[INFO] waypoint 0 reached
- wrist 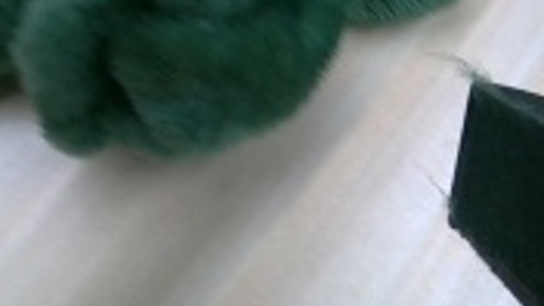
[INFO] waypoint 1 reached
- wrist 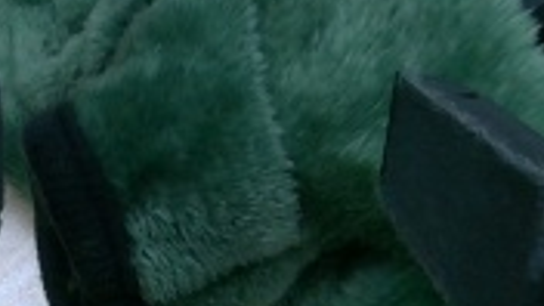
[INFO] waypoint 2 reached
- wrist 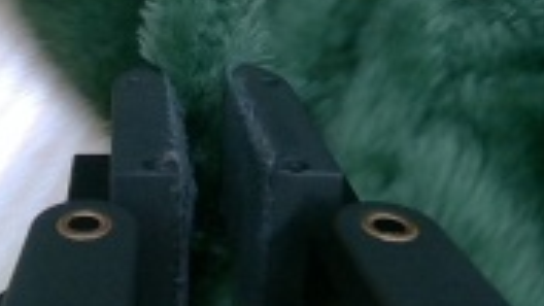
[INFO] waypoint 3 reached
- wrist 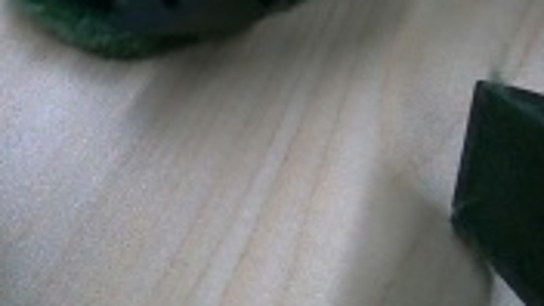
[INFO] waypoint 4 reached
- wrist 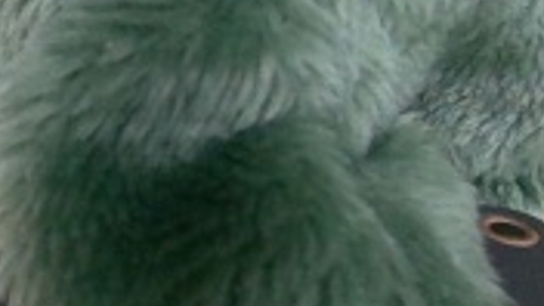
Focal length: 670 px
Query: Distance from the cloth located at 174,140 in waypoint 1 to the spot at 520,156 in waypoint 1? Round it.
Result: Around 5 cm.
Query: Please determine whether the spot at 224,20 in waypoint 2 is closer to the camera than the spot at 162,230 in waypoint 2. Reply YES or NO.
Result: NO.
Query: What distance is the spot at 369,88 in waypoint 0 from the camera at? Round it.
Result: The depth is 19 cm.
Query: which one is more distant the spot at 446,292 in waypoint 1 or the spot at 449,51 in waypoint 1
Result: Probably the spot at 449,51 in waypoint 1.
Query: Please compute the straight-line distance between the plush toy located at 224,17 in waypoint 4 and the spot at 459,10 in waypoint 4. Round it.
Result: About 3 cm, straight-line.
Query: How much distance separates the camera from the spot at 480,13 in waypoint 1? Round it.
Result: I'd estimate 13 cm.
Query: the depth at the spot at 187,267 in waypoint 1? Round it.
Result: The spot at 187,267 in waypoint 1 sits about 12 cm away.
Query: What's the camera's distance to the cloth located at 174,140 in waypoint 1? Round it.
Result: Maybe 11 cm.
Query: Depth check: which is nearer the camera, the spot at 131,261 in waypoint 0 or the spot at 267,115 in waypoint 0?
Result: The spot at 267,115 in waypoint 0 sits closer.
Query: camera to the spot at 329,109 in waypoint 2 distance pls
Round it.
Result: That's 11 cm.
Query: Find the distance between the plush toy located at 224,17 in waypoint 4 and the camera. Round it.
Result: Looks like 7 cm.
